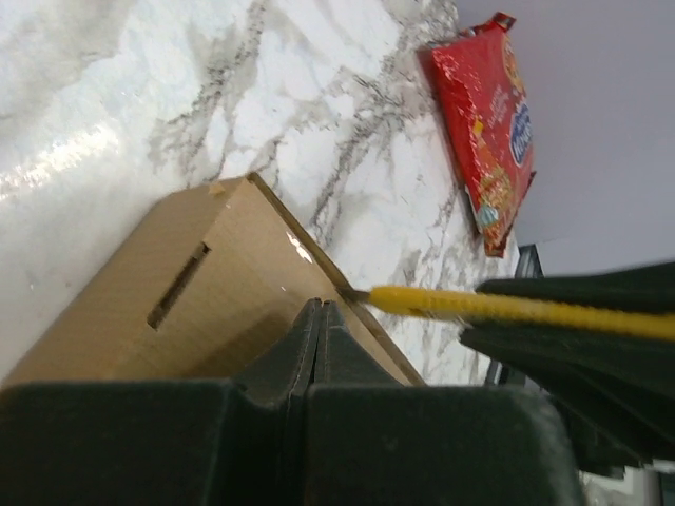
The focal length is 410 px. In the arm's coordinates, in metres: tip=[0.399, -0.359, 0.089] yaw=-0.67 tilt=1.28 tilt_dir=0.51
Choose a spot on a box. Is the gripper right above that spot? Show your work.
Box: at (216, 271)
Where the gripper would land: (210, 317)
Offset right in the picture ≈ -0.037 m
Offset up in the picture ≈ 0.009 m
Picture right, in the arm's axes = (cos(yaw), sin(yaw)) = (cos(-0.67), sin(-0.67)) = (0.784, -0.621)
Picture up, in the arm's axes = (-sin(yaw), cos(yaw)) = (0.621, 0.784)
Move = offset right · picture right + offset up · picture up = -0.037 · (0.784, -0.621) + 0.009 · (0.621, 0.784) = (-0.023, 0.030) m
New position = tip + move = (0.399, -0.359) + (-0.023, 0.030) = (0.376, -0.329) m
Distance to move = √((-0.023)² + 0.030²) = 0.038 m
Lined up (within 0.02 m)? 0.038 ≥ 0.02, so no
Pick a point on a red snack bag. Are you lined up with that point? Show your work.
Red snack bag: at (481, 92)
Where the gripper would land: (210, 317)
Offset right in the picture ≈ 0.267 m
Offset up in the picture ≈ 0.238 m
Picture right, in the arm's axes = (cos(yaw), sin(yaw)) = (cos(-0.67), sin(-0.67)) = (0.784, -0.621)
Picture up, in the arm's axes = (-sin(yaw), cos(yaw)) = (0.621, 0.784)
Move = offset right · picture right + offset up · picture up = 0.267 · (0.784, -0.621) + 0.238 · (0.621, 0.784) = (0.357, 0.021) m
New position = tip + move = (0.399, -0.359) + (0.357, 0.021) = (0.756, -0.338) m
Distance to move = √(0.357² + 0.021²) = 0.358 m
Lined up (within 0.02 m)? 0.358 ≥ 0.02, so no
